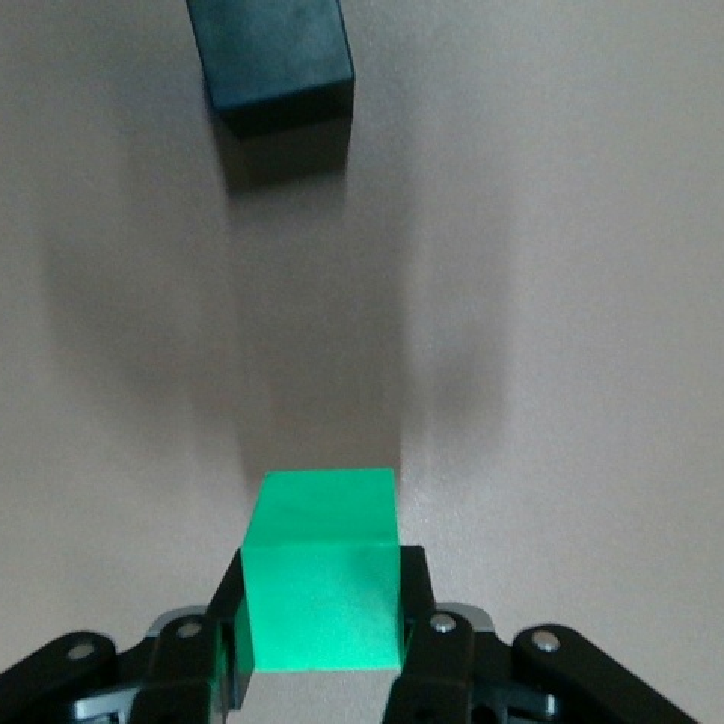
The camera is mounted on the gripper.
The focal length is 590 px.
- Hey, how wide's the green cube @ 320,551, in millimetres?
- Looks like 33 mm.
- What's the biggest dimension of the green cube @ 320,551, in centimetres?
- Probably 4.8 cm.
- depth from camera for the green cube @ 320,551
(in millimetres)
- 124 mm.
